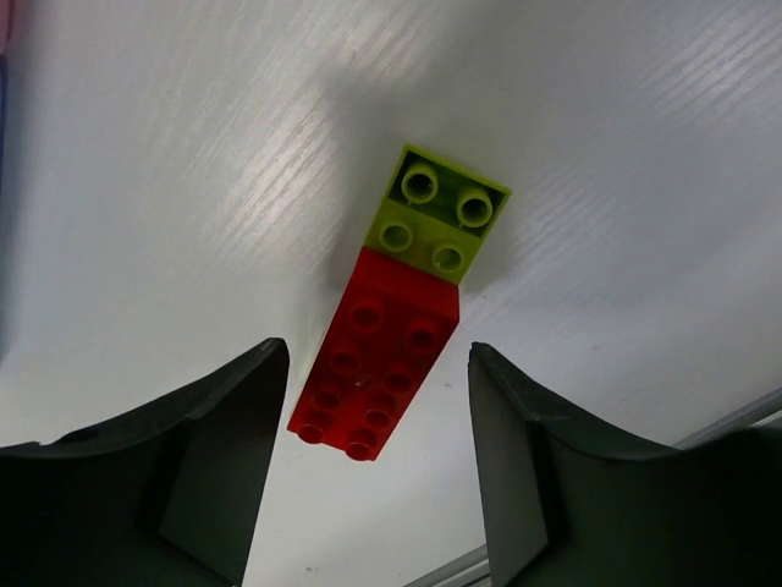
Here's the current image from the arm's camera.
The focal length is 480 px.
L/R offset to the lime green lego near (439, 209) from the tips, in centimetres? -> 1.9 right
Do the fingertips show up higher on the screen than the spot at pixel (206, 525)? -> yes
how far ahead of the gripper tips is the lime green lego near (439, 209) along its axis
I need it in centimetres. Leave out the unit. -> 2.1
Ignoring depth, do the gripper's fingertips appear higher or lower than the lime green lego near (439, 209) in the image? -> lower
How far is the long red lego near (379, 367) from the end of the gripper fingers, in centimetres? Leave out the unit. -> 1.2
